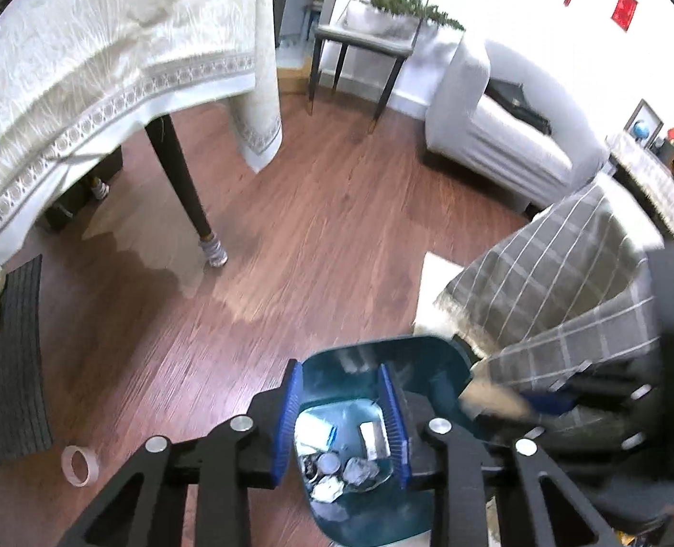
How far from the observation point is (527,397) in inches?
5.87

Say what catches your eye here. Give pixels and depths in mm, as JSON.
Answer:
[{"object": "floor", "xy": [324, 226], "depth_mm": 807}]

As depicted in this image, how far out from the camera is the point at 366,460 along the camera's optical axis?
0.46 metres

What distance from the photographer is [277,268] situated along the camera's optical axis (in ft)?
2.28

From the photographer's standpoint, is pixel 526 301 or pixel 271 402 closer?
pixel 271 402

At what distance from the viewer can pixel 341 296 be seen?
0.69m

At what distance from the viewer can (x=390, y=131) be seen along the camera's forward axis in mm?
1270

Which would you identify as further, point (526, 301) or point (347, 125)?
point (347, 125)

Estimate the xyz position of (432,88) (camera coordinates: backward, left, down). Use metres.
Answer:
(-1.332, -0.520, -1.034)

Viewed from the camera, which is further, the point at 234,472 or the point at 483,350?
the point at 483,350

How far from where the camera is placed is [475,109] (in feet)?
2.78

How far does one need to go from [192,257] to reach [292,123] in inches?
30.89

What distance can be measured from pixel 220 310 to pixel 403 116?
141.9cm

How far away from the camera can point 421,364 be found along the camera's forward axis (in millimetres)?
386

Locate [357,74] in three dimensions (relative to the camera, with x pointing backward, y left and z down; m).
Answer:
(-1.407, -0.114, -1.151)

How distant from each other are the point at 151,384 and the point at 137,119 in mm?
485

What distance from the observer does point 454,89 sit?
2.725ft

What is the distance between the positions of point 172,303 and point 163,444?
1.988 feet
